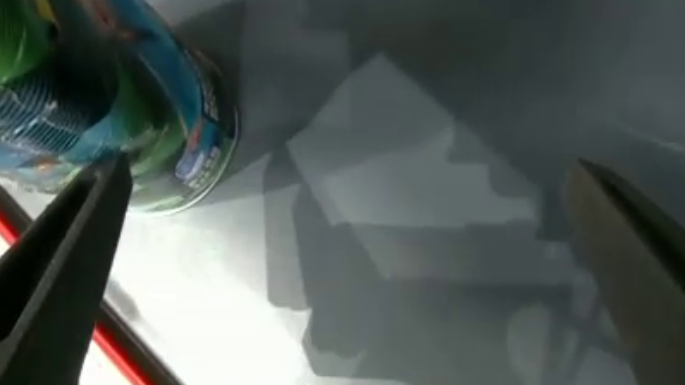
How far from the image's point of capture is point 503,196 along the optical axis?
22.9cm

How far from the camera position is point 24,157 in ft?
0.335

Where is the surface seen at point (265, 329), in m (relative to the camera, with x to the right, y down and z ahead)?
(-0.030, 0.053, 0.219)

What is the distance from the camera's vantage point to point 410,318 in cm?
22.1

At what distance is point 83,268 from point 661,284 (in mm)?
96

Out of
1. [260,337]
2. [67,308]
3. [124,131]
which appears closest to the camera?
[67,308]

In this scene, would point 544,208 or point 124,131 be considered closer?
point 124,131

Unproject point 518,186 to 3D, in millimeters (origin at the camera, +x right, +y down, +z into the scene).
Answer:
(70, -2, 229)

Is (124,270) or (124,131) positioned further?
(124,270)

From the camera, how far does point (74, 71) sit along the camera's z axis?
9.8 centimetres

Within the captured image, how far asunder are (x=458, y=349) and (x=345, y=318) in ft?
0.148

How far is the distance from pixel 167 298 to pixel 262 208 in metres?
0.051

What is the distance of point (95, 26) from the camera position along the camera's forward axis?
10.8cm

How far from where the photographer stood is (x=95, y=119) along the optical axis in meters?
0.111

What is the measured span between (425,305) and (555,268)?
0.052 meters

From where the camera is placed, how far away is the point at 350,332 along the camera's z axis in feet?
0.722

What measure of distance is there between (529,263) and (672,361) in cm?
13.6

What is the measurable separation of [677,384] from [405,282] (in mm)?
136

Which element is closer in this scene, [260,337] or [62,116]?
[62,116]

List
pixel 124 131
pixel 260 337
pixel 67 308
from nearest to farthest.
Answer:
1. pixel 67 308
2. pixel 124 131
3. pixel 260 337

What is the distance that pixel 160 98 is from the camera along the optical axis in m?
0.142

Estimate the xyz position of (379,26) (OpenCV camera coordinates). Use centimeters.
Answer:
(1.5, -7.0, 23.7)

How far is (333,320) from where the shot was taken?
0.723 feet
